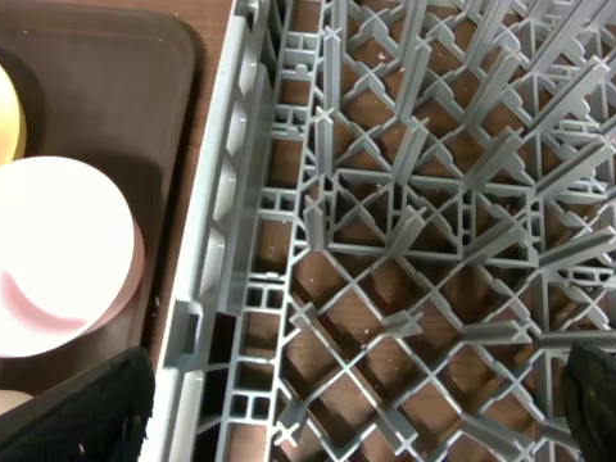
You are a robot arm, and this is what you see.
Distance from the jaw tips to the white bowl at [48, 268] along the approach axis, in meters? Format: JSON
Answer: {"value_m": 0.172}
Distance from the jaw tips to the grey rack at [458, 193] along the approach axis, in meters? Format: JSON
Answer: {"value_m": 0.213}
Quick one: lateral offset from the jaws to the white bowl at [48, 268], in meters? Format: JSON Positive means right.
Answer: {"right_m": -0.208}
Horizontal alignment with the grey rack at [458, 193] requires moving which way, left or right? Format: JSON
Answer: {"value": "right"}
